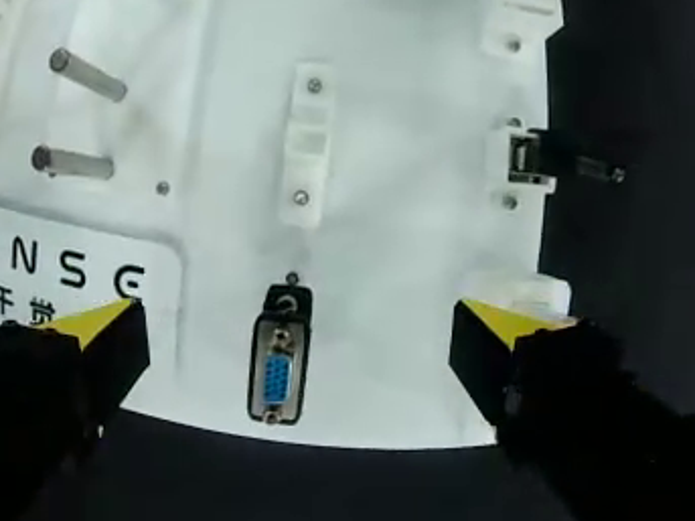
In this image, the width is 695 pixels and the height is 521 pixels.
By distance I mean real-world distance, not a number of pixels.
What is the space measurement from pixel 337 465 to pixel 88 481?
0.414 ft

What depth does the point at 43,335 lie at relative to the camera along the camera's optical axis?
0.072 m

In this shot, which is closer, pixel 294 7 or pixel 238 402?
pixel 294 7

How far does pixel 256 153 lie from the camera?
0.148m

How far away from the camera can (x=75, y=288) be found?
0.150m

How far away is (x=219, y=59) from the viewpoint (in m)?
0.142

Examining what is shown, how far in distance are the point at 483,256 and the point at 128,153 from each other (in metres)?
0.138

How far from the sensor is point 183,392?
16.0 centimetres

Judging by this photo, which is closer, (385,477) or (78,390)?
(78,390)

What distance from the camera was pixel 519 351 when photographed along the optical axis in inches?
3.03

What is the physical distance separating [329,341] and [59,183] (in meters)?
0.124

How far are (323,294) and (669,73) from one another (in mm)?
199

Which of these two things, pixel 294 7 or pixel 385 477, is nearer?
pixel 294 7

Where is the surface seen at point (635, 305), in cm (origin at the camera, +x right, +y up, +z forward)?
(13.6, -3.0, 17.2)

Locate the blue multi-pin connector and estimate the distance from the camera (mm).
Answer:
[280,376], 115 mm

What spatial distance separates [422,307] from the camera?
0.159 m

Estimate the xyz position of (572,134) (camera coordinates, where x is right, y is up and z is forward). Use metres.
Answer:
(0.096, 0.048, 0.158)

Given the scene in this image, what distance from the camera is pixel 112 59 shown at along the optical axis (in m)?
0.135
